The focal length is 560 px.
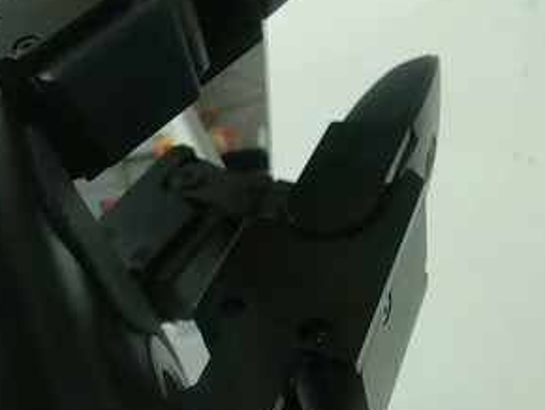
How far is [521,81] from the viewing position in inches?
11.19

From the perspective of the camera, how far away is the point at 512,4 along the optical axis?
280 millimetres

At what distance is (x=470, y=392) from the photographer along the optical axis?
1.277ft

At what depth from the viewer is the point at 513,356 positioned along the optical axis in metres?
0.33

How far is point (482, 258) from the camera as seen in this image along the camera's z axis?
13.57 inches

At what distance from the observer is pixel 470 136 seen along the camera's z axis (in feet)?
1.09

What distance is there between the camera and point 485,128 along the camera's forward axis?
317 millimetres

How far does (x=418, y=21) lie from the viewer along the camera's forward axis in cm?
36.0
